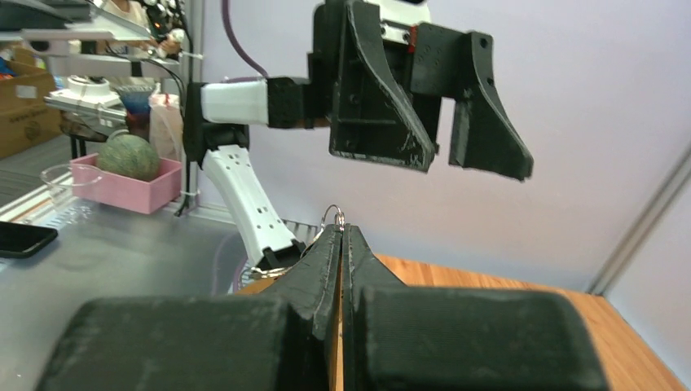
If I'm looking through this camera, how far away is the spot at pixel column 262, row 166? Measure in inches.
30.3
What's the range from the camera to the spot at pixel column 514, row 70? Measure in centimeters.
67.1
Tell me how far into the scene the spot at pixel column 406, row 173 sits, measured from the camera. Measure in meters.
0.769
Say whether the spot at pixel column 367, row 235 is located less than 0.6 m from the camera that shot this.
No
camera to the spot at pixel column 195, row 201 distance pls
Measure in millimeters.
789
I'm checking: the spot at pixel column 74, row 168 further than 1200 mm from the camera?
No
